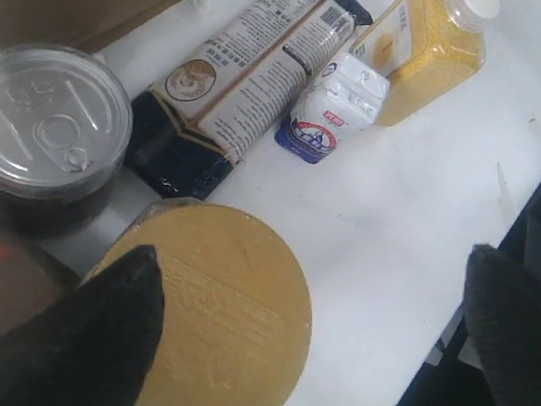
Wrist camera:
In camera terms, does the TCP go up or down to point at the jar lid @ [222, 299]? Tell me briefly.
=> Pointing the TCP at the jar lid @ [222, 299] means moving it in the image down.
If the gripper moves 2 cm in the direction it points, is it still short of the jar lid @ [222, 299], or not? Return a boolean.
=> true
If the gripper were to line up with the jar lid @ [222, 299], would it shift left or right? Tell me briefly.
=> The side of the gripper that the jar lid @ [222, 299] is on is the left.
